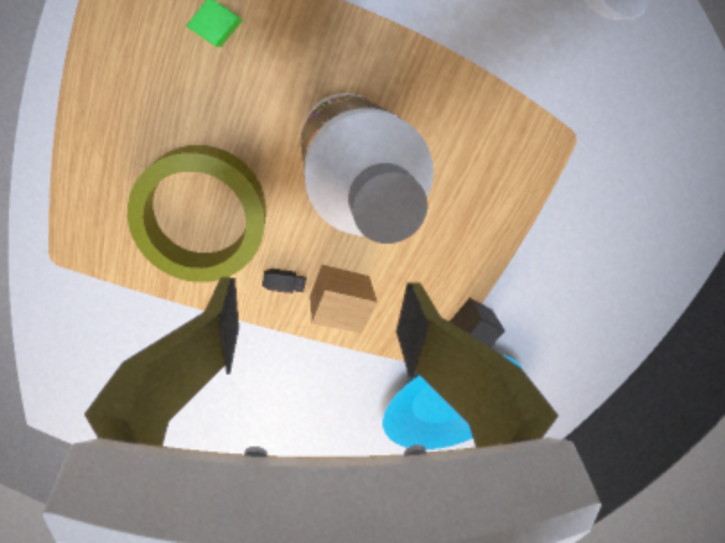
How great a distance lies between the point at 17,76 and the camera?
2.559 ft

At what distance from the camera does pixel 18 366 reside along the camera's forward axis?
0.315 m

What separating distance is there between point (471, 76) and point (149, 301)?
0.323m

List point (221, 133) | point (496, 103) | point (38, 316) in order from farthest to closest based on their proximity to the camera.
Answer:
1. point (38, 316)
2. point (496, 103)
3. point (221, 133)

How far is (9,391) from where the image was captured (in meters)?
1.523

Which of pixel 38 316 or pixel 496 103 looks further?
pixel 38 316

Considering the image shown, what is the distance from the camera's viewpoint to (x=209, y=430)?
40.9cm

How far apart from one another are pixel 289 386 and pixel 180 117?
0.921 ft

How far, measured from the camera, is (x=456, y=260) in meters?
0.327

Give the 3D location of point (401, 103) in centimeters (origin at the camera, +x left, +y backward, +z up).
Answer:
(-3.0, -24.8, 11.7)

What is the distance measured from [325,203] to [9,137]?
4.908 feet

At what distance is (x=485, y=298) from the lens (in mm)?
357

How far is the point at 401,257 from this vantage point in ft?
1.037

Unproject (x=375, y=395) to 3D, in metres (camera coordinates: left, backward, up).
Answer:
(-0.018, -0.408, -0.137)

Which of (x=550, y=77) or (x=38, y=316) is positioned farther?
(x=38, y=316)

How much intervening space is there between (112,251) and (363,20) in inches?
10.43

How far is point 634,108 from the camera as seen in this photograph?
27.4 cm

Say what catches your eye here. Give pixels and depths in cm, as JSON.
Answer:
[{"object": "block", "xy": [341, 300], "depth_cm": 28.4}, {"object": "bottle", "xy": [358, 151], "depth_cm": 15.5}, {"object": "cube", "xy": [478, 321], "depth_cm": 32.7}, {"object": "plug", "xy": [284, 280], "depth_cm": 29.9}]
